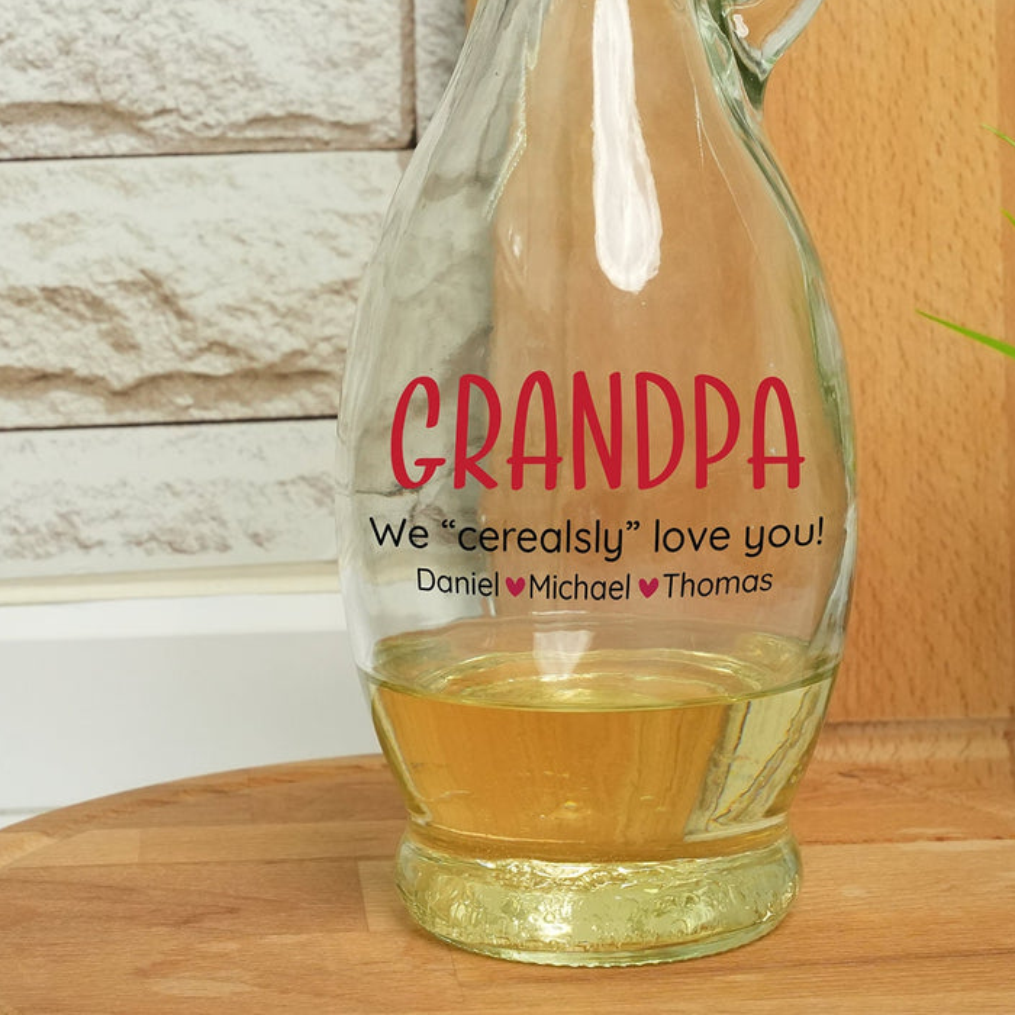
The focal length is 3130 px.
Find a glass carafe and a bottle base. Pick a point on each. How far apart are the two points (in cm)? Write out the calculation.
Glass carafe: pixel (602, 347), depth ≈ 56.9 cm
Bottle base: pixel (599, 902), depth ≈ 57.3 cm
Offset in the image plane ≈ 10.2 cm
Depth offset = 57.3 - 56.9 = 0.4 cm
Distance = sqrt(offset in the image plane^2 + depth offset^2) = sqrt(10.2^2 + 0.4^2) = 10.2 cm
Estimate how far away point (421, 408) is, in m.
0.581
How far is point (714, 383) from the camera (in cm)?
57.2
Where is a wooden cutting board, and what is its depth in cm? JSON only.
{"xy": [921, 181], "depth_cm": 74.4}
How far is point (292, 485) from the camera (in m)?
0.758
